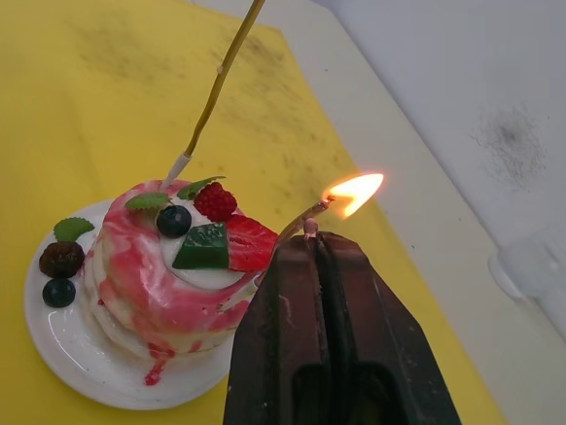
How far is the spot at pixel (276, 108) from where the picture was taken, in centimetres? Number only. 40.5
Is it the case that the spot at pixel (155, 26) is closer to the camera than the spot at pixel (199, 344)? no
quick check: the spot at pixel (256, 138) or the spot at pixel (72, 89) closer to cam? spot at pixel (72, 89)
